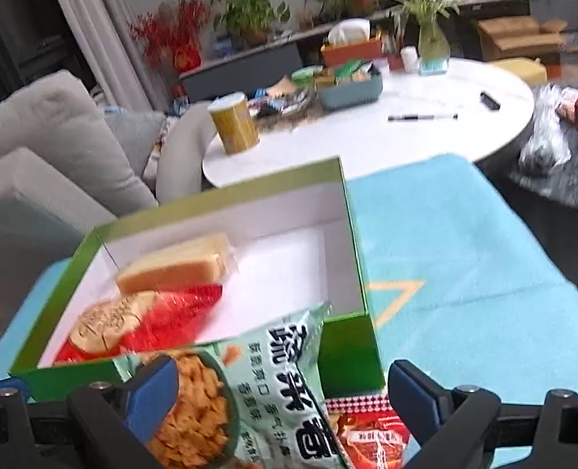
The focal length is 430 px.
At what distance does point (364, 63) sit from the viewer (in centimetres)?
104.1

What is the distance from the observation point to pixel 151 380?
0.108 m

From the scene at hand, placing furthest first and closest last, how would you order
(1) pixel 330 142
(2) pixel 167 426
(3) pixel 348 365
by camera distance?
(1) pixel 330 142, (3) pixel 348 365, (2) pixel 167 426

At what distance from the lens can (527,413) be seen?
0.079 m

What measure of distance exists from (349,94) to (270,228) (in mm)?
632

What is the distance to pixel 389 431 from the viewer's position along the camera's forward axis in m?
0.209

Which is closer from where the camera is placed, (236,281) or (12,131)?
(236,281)

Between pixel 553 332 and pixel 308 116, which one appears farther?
pixel 308 116

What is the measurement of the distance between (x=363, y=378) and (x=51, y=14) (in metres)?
2.481

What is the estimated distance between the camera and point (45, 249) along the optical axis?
570 mm

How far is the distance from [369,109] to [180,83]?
5.543 ft

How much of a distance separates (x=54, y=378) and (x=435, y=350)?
0.268 m

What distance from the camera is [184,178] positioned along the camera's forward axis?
86.7 cm

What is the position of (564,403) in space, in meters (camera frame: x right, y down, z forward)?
(0.059, 0.035, 0.073)

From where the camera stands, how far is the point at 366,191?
455mm

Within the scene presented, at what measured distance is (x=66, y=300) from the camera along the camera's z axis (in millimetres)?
363

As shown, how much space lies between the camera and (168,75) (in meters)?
2.335

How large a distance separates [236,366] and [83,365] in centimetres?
13.0

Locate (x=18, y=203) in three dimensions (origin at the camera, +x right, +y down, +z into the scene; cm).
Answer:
(-34.2, -4.4, 46.8)

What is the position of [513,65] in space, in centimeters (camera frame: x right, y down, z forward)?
(91.2, -70.3, 149.5)

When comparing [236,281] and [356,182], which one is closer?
[236,281]

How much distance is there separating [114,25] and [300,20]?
3.455ft

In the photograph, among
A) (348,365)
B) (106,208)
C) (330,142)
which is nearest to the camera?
(348,365)
